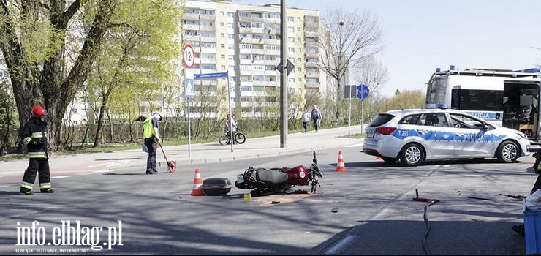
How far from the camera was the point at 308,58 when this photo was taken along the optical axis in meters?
67.1

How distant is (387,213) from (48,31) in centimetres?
1545

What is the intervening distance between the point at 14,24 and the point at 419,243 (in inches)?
667

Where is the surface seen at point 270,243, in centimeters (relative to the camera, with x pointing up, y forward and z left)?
(-136, 592, 0)

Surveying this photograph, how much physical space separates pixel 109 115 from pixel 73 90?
789 cm

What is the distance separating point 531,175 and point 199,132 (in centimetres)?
2362

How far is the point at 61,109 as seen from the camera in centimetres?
2244

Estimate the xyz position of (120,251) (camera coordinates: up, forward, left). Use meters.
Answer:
(-1.41, 5.69, 1.70)

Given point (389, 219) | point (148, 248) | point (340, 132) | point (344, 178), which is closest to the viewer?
point (148, 248)

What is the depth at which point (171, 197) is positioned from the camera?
9.51 m

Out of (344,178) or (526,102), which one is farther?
(526,102)

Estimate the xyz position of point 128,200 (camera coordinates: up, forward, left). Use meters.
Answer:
(-1.35, 9.38, 2.66)

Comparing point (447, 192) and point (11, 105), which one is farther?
point (11, 105)

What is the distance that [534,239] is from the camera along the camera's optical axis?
511cm

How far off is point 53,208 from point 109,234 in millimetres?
2624

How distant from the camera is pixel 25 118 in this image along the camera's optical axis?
20375 mm

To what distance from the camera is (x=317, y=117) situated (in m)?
34.6

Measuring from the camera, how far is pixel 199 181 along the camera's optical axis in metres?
9.90

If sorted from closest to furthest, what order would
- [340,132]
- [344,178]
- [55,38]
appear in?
[344,178] < [55,38] < [340,132]

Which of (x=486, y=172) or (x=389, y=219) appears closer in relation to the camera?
(x=389, y=219)

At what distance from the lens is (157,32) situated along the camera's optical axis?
74.0 feet

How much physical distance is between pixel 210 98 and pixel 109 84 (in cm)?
934

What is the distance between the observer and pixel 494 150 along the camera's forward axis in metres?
14.1
